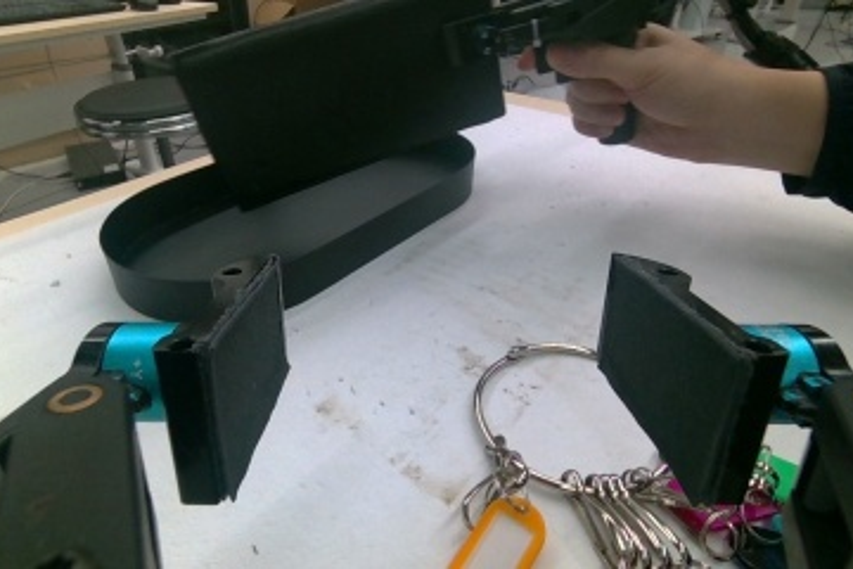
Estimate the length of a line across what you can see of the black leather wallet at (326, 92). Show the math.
True size ≈ 15.5 cm
Opposite edges: (202, 134), (444, 53)
Apparent size = sqrt((444 - 202)^2 + (134 - 53)^2) = 255 px
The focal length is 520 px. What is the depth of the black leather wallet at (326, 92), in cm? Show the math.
Depth = focal length * true size / apparent size = 520 * 15.5 / 255 = 31.6 cm
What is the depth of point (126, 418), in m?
0.063
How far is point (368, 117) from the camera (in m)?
0.324
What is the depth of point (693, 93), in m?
0.314
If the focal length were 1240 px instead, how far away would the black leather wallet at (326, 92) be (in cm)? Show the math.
Depth = focal length * true size / apparent size = 1240 * 15.5 / 255 = 75.4 cm
